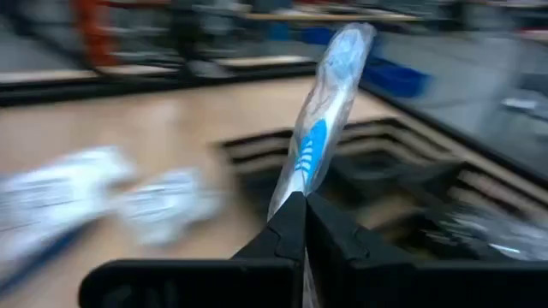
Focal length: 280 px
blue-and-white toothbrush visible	True
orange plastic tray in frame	False
